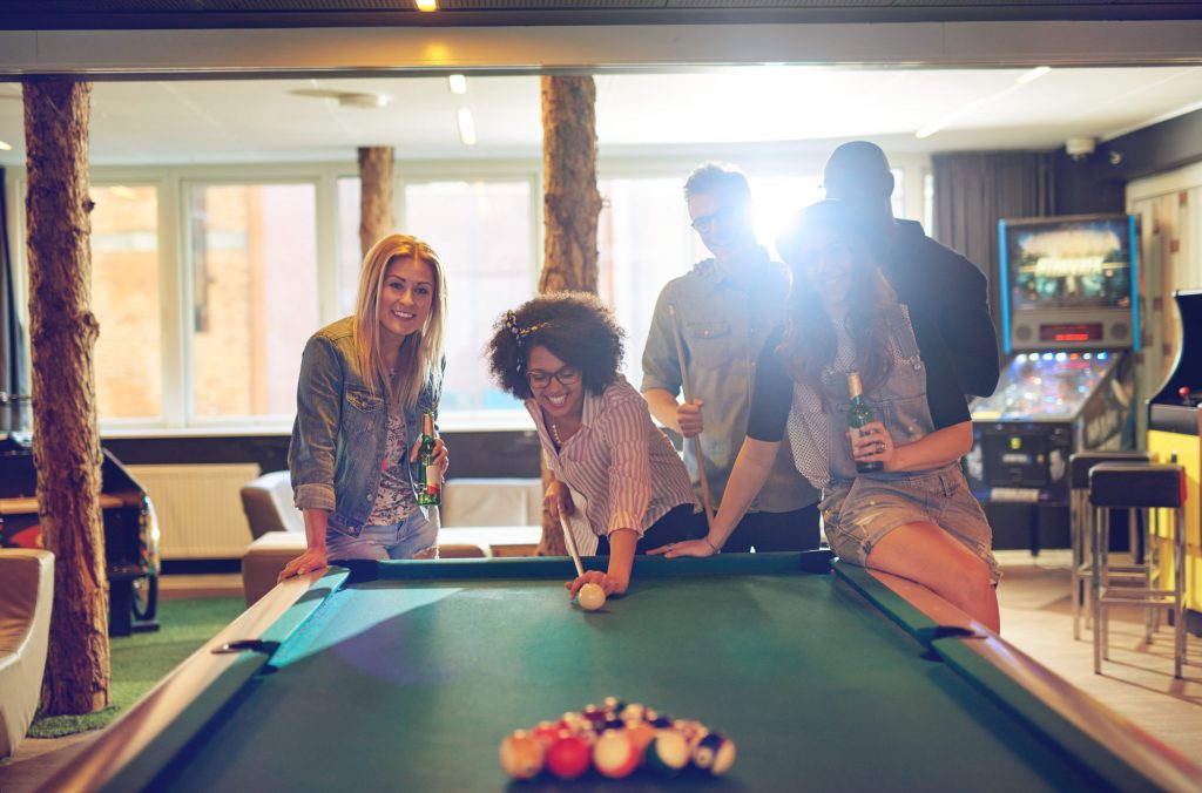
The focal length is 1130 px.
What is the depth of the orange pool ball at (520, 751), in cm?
133.5
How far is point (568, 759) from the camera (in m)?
1.346
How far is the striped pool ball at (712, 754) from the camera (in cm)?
133.7
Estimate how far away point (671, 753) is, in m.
1.336
